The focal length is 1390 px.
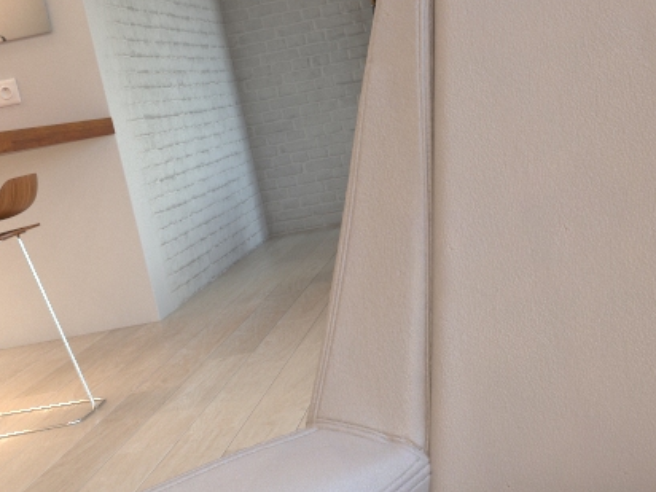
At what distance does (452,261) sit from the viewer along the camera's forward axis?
1.38 meters

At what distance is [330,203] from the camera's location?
382 inches

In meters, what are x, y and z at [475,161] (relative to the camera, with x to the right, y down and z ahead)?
(0.15, -0.08, 1.40)

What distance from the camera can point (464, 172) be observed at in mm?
1398

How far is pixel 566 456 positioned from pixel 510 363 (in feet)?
0.35

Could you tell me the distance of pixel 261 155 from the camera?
9699mm

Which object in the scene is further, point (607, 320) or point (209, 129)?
point (209, 129)

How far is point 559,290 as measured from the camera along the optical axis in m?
1.34

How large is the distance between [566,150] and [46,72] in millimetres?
5273

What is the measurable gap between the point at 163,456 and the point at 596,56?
254 cm

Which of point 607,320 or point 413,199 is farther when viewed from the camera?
point 413,199

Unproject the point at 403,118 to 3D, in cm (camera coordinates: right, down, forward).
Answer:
(8, -13, 145)

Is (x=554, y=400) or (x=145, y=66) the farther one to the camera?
(x=145, y=66)

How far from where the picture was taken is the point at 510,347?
1.35m

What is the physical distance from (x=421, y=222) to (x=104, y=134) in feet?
16.2

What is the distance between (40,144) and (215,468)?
165 inches

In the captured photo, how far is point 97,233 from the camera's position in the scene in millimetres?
6457

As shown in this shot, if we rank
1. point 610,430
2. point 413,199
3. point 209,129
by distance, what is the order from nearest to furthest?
point 610,430, point 413,199, point 209,129

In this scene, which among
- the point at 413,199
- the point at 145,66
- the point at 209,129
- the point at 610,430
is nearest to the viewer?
the point at 610,430

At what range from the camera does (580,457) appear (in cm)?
132

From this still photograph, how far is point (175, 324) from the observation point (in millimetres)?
6255

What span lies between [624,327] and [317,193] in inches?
330

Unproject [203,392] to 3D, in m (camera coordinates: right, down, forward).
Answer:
(-0.40, 0.47, 4.50)
